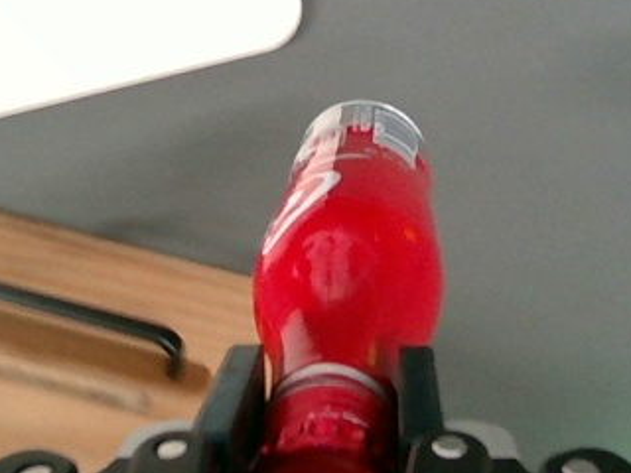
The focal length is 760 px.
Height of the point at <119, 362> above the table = 128 millimeters
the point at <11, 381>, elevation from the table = 162 millimeters
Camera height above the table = 511 millimeters
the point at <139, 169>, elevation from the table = 0 millimeters
